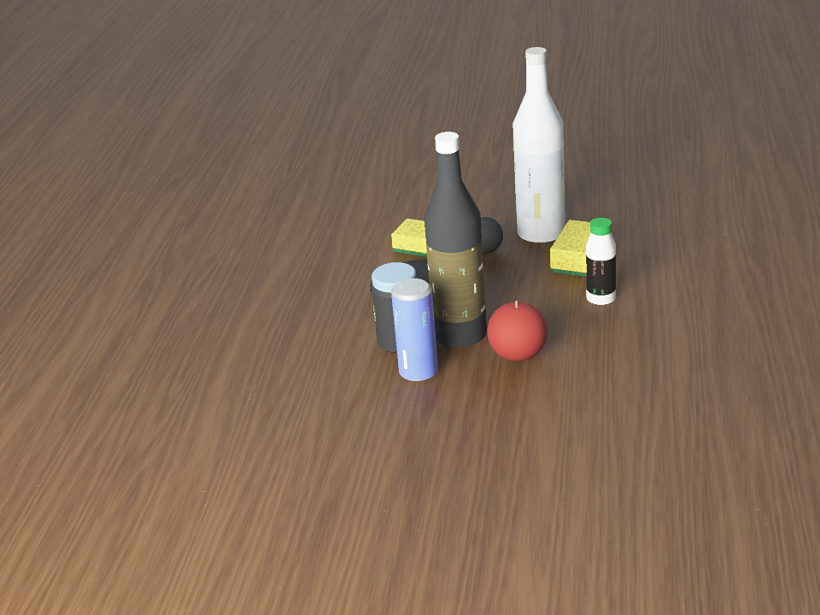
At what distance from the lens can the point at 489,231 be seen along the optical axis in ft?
6.683

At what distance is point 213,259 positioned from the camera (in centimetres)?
212.5

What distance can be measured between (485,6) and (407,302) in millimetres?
1514

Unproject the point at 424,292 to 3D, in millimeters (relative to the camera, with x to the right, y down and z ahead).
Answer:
(18, -19, 1724)

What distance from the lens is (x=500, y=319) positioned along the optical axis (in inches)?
70.03

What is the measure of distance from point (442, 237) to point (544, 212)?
13.53 inches

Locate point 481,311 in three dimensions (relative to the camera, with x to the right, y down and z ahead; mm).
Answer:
(98, 5, 1842)

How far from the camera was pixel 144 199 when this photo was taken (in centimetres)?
233.1

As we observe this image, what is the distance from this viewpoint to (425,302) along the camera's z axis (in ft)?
5.669

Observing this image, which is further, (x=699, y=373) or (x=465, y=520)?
(x=699, y=373)

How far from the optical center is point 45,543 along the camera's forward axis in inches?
61.53

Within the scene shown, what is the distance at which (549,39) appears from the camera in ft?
9.335

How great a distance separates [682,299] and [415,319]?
42.5 cm

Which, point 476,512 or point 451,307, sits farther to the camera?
point 451,307

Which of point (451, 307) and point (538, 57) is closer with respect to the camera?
point (451, 307)

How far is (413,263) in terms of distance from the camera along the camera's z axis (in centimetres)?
202.9

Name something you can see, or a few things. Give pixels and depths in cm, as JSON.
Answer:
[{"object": "bottle", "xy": [539, 157], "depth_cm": 201.4}]

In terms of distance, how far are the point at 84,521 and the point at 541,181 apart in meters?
0.861
